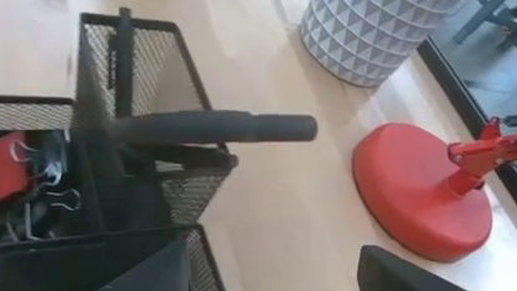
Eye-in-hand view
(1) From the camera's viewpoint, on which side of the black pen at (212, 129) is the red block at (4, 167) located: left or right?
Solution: left
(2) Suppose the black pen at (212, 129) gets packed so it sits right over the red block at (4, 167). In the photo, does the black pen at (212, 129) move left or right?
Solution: left
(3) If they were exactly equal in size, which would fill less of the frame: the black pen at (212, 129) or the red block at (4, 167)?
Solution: the red block
